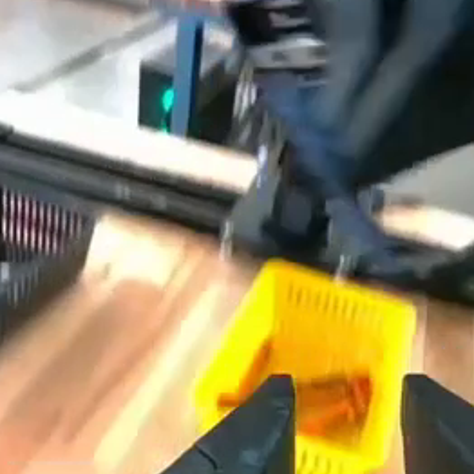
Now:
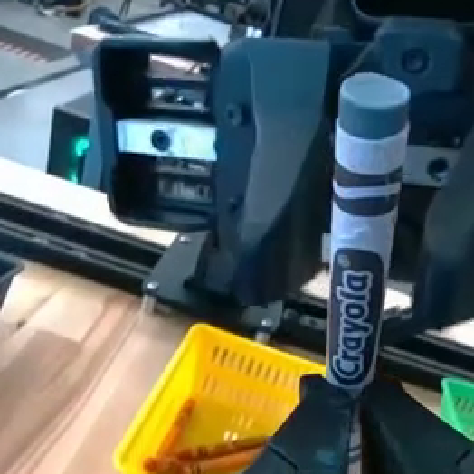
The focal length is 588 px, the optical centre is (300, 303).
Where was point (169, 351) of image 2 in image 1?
[243, 292]
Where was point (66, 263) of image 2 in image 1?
[148, 213]
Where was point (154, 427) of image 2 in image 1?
[230, 366]
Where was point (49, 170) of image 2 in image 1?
[141, 122]
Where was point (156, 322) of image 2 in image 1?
[234, 267]
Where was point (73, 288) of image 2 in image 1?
[155, 237]
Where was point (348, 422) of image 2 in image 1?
on the gripper
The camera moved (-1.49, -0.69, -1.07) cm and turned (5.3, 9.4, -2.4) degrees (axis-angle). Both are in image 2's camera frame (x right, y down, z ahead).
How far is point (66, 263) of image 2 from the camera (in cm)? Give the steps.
In image 1: (148, 213)
Lens distortion: small
Corrected for the turn = (148, 213) rotated by (-5.3, -9.4, 2.4) degrees = (45, 256)
Disparity in x = 45 − 66 = -21 px
Pixels from centre = 45 − 300 = -255 px
Depth = (focal length × move right − pixels from centre × move ahead) / disparity = (588 × (-1.49) − (-255) × (-1.07)) / (-21) = (-876.12 − 272.85) / (-21) = -1148.97 / (-21) = 54.7 cm
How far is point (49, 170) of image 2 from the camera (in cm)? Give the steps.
In image 1: (141, 122)
Lens distortion: small
Corrected for the turn = (141, 122) rotated by (-5.3, -9.4, 2.4) degrees = (44, 163)
Disparity in y = 163 − 170 = -7 px, too small to triangulate
Estimated depth ≈ 204.6 cm
